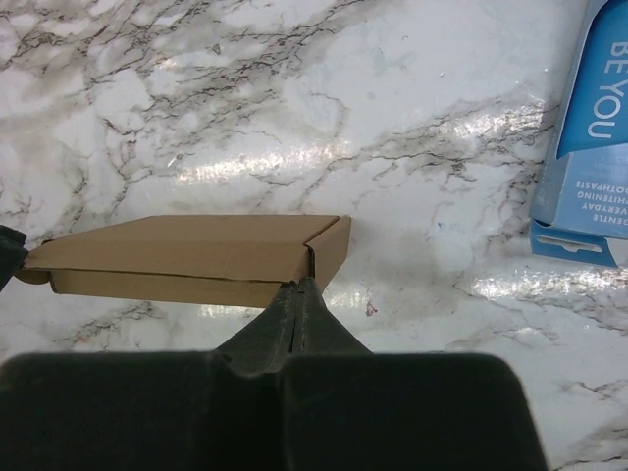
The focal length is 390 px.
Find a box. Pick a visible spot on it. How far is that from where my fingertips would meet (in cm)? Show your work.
Where the fingertips would meet: pixel (300, 288), depth ≈ 14.9 cm
Box: pixel (579, 210), depth ≈ 17.0 cm
Forward = object depth - fingertip depth = 17.0 - 14.9 = 2.1 cm
Right of the fingertips ≈ 12.3 cm
Down from the fingertips ≈ -3.2 cm
Straight-line distance = sqrt(forward^2 + right^2 + down^2) = sqrt(2.1^2 + 12.3^2 + (-3.2)^2) = 12.9 cm
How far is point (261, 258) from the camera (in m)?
0.15
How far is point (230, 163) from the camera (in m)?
0.24
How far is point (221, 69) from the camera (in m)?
0.23
